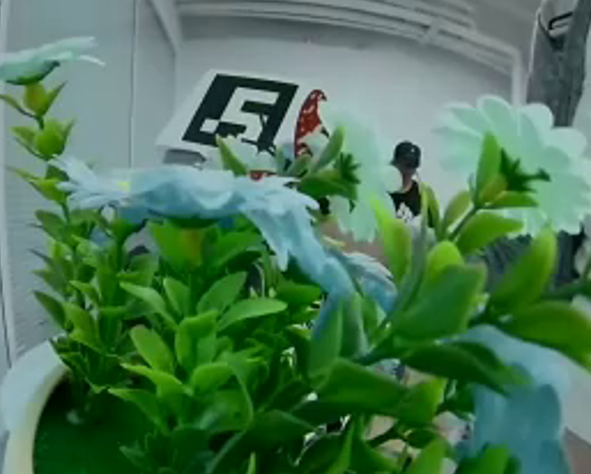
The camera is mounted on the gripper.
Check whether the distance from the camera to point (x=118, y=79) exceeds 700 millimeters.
yep
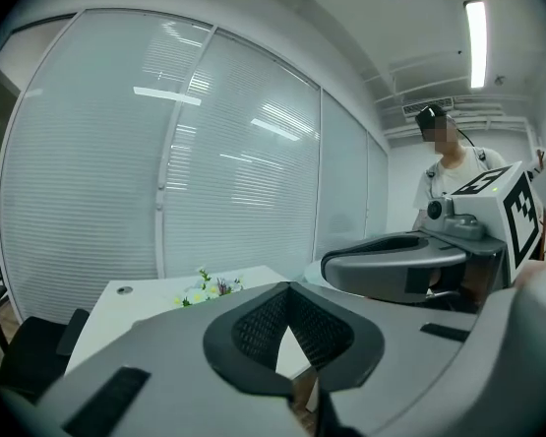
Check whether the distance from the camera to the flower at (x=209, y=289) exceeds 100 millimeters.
yep
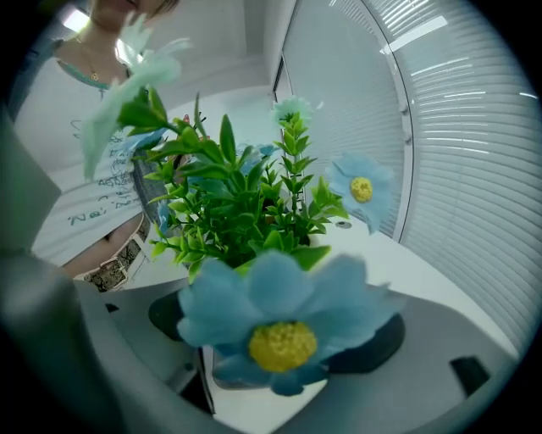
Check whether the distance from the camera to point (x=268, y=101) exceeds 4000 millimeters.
nope
